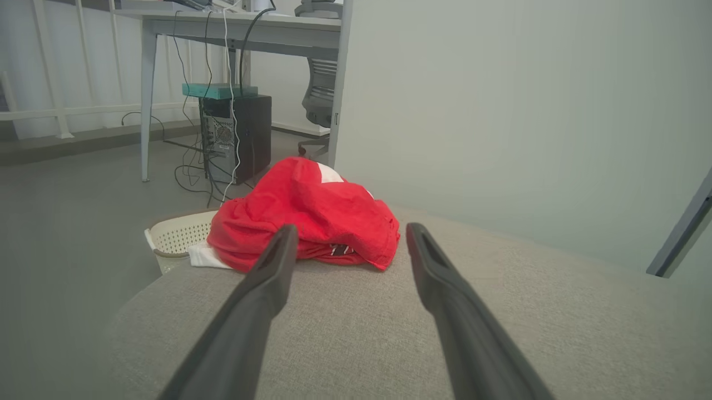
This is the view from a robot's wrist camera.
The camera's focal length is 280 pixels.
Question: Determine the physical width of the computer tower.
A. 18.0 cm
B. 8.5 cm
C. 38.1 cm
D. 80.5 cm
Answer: C. 38.1 cm

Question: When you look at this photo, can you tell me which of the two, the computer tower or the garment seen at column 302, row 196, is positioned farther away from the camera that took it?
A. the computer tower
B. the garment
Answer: A. the computer tower

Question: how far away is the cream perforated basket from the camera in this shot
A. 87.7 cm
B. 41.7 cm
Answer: A. 87.7 cm

